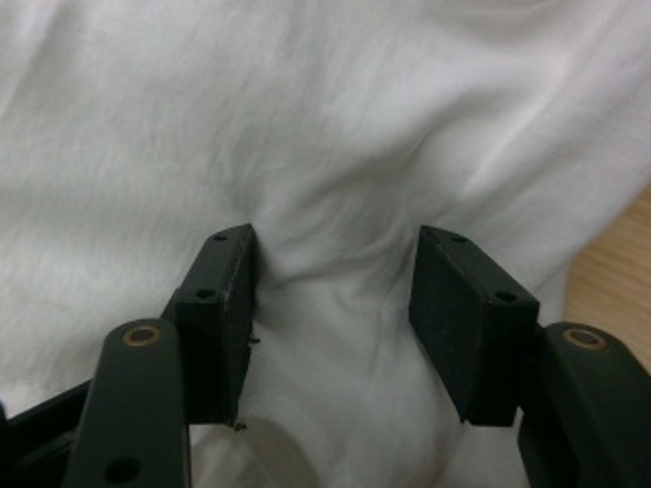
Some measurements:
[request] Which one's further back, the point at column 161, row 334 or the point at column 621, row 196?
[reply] The point at column 621, row 196.
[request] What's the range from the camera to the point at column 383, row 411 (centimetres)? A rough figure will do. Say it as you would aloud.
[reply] Ten centimetres.
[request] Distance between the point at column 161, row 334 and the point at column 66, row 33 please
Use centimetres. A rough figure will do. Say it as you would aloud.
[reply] Ten centimetres.
